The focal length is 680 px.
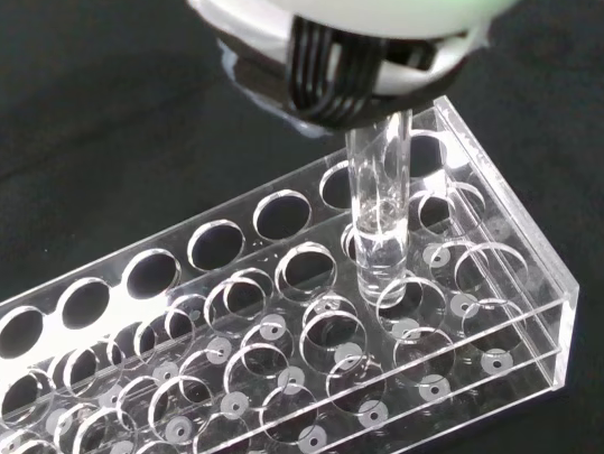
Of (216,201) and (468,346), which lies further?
(216,201)

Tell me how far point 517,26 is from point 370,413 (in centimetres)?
20.7

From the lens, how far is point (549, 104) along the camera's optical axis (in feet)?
1.022

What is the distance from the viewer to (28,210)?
358 mm

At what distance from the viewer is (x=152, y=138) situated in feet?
1.196

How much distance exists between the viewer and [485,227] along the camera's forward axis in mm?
215

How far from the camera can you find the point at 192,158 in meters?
0.349

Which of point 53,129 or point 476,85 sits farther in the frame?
point 53,129

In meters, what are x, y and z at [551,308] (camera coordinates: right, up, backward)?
(0.071, -0.023, -0.196)

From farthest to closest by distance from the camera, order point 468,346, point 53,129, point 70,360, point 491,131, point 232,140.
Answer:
point 53,129 > point 232,140 > point 491,131 > point 468,346 > point 70,360

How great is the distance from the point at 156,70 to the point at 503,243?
25.7 cm

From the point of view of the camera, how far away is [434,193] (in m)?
0.231

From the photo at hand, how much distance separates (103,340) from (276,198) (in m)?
0.073

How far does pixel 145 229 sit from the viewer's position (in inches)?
13.04

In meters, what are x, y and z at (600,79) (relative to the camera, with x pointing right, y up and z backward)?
(0.132, 0.066, -0.312)

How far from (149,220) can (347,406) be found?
0.142m

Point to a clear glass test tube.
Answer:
(379, 215)

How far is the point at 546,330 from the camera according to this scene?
213mm
